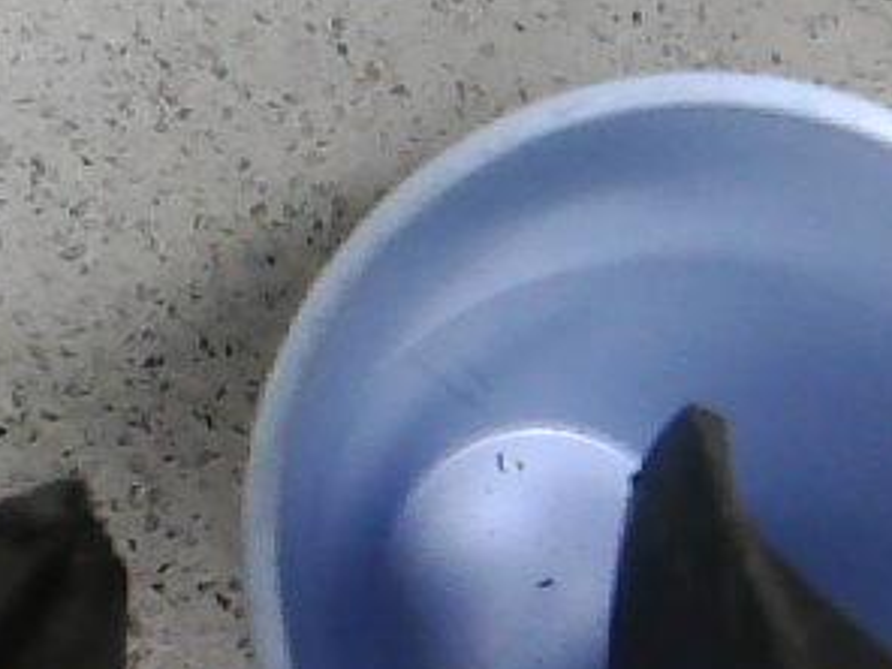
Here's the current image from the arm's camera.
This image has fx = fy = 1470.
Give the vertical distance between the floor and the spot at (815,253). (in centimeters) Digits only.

8.7

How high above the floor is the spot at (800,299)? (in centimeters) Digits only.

7.7

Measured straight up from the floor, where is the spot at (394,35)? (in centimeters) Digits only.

0.0

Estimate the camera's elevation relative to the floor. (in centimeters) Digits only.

22.2

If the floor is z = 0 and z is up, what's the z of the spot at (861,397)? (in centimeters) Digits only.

7.2

